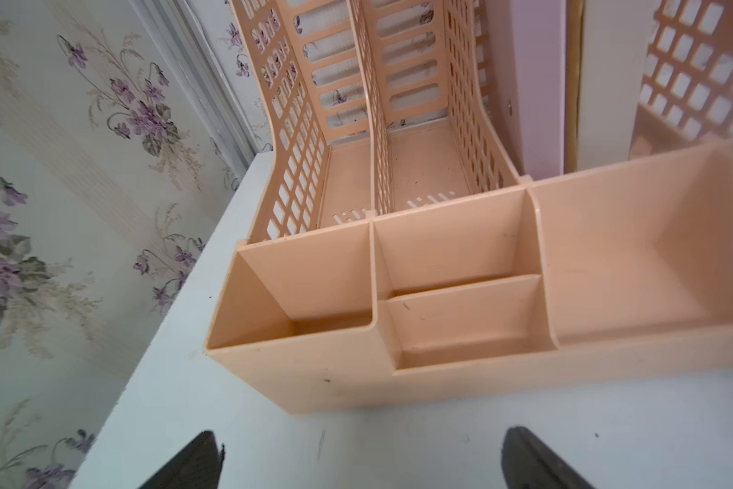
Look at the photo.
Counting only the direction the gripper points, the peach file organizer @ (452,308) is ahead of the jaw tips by 7.9 centimetres.
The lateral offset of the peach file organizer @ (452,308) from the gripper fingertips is 4.9 centimetres right.
